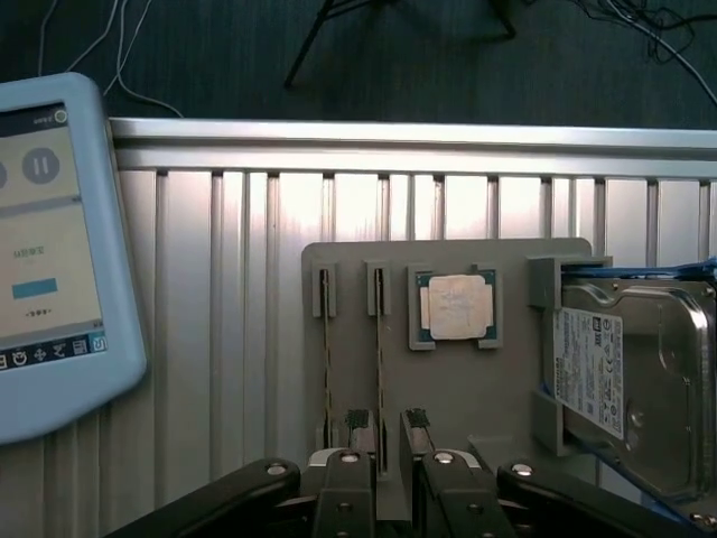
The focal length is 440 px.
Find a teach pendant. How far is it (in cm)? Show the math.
Pixel: (45, 258)
Edges: (73, 73), (73, 420)
Apparent span = 420 - 73 = 347 px
True span ~ 22.4 cm
Distance = focal length * true span / apparent span = 440 * 22.4 / 347 = 28.4 cm
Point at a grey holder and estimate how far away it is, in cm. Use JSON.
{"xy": [510, 392], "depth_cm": 31.2}
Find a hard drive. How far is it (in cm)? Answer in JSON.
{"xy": [627, 382], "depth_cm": 21.3}
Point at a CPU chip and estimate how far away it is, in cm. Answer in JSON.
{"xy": [454, 306], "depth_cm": 29.8}
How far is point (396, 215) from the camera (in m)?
0.319
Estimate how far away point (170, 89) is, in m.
1.134
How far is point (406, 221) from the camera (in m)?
0.319
